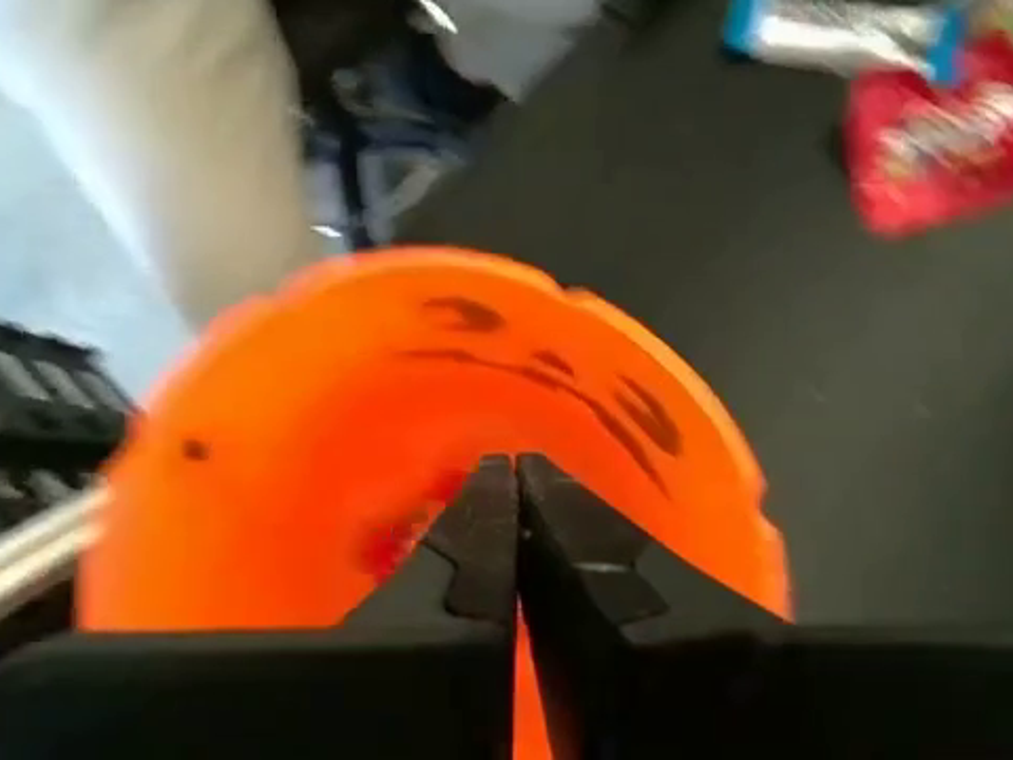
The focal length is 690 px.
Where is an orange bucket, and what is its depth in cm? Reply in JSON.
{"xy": [425, 359], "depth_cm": 26.2}
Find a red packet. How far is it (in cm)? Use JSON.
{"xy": [959, 146], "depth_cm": 28.1}
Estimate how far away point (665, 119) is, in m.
0.314
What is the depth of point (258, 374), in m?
0.205
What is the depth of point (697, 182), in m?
0.307
